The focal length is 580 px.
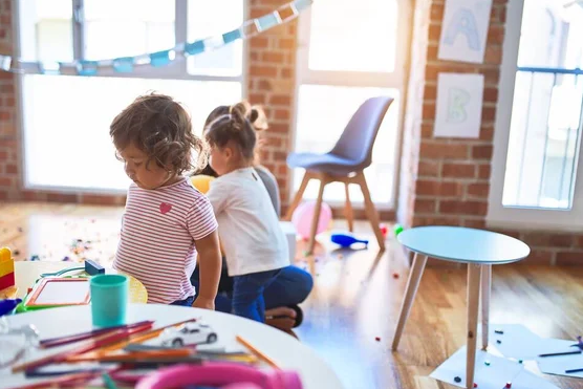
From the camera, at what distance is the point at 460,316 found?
2.38 metres

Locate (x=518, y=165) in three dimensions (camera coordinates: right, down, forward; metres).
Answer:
(1.22, -0.16, 3.14)

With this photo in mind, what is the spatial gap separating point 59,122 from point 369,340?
2.93 metres

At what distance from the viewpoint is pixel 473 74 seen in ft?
9.63

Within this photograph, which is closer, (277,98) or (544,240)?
(544,240)

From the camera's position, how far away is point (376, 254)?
3.21m

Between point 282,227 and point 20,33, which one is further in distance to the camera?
point 20,33

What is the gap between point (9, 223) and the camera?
3.44 meters

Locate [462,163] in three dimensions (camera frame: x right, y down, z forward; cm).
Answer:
(89, -16, 302)

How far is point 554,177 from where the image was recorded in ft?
10.4

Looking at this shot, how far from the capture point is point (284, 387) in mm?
615

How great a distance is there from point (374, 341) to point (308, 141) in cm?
208

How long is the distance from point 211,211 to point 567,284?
2.15 m

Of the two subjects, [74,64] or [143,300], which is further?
[74,64]

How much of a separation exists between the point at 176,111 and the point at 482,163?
2.10 m

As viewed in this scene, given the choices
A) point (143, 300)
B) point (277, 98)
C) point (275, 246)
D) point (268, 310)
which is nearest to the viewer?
point (143, 300)

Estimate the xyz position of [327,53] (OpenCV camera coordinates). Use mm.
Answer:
(239, -929, 3864)

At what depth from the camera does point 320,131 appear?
3.98 metres

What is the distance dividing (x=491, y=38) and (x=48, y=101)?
9.60ft

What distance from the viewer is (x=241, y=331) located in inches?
33.8

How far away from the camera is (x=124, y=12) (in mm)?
3910

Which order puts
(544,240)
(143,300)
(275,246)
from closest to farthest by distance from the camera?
(143,300)
(275,246)
(544,240)

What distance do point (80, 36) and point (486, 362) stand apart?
3.26 metres
